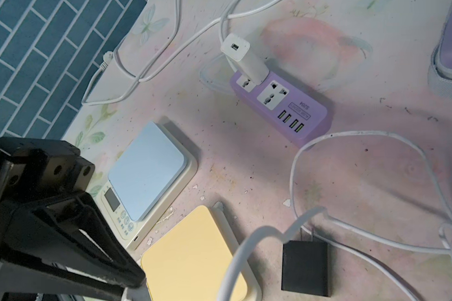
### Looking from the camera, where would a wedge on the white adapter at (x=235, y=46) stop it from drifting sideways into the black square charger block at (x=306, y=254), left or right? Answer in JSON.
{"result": "right"}

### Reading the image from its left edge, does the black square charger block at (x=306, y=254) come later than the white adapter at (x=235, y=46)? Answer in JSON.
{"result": "yes"}

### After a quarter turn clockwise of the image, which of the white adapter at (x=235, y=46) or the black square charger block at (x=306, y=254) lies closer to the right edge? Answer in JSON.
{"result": "the white adapter"}

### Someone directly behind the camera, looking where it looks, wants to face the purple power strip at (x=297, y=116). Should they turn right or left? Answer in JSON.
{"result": "right"}

